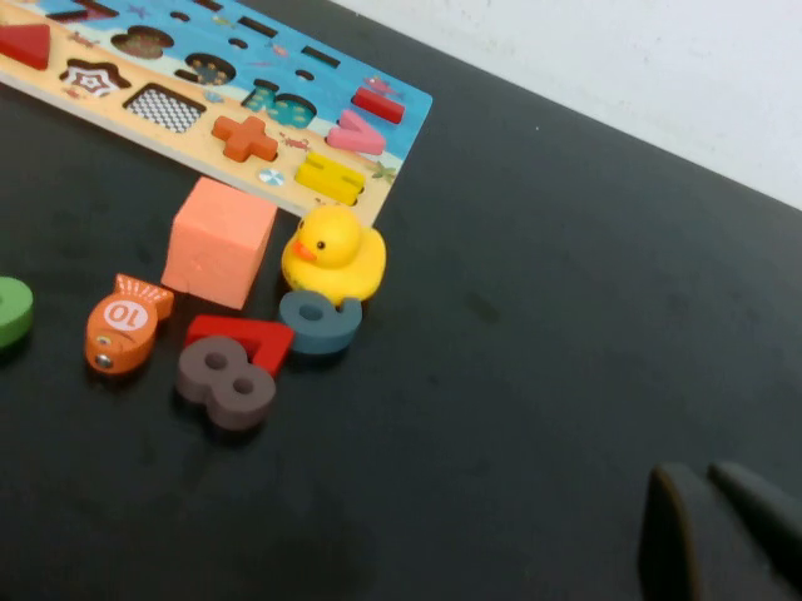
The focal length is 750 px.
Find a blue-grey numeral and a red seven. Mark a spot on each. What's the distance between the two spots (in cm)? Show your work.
Blue-grey numeral: at (322, 321), depth ≈ 32.8 cm
Red seven: at (241, 342), depth ≈ 30.6 cm
Gap in the image plane ≈ 3.2 cm
Depth gap = 32.8 - 30.6 = 2.2 cm
Distance = √(gap in the image plane² + depth gap²) = √(3.2² + 2.2²) = 3.9 cm
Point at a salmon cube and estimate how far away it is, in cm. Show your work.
Position in the image: (222, 242)
Edge pixels: (196, 296), (236, 189)
Span in pixels = √((236 - 196)² + (296 - 189)²) = 114 px
Real span ≈ 5.0 cm
Distance from the camera = focal length · real span / span in pixels = 750 · 5.0 / 114 = 32.9 cm
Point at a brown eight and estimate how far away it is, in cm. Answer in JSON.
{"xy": [227, 382], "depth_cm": 28.7}
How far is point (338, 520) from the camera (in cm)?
27.6
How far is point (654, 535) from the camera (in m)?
0.11
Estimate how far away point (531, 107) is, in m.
0.56
